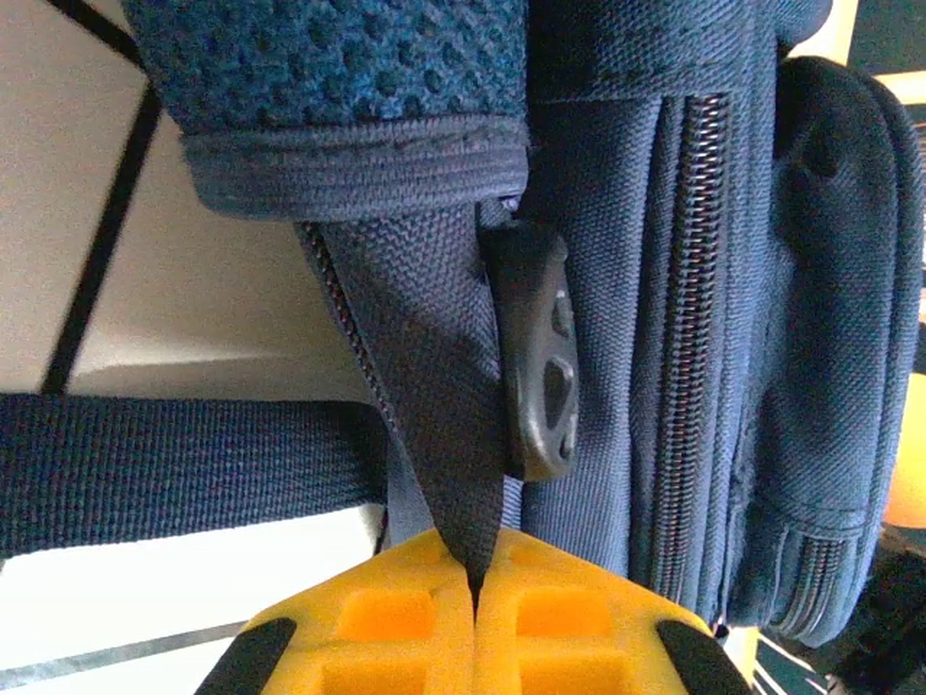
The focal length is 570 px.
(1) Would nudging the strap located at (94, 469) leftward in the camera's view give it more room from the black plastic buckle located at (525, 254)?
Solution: Yes.
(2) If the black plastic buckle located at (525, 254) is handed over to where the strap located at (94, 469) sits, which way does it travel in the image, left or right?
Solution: Left.
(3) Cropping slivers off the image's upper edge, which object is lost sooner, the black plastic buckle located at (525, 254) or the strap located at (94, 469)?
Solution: The black plastic buckle.
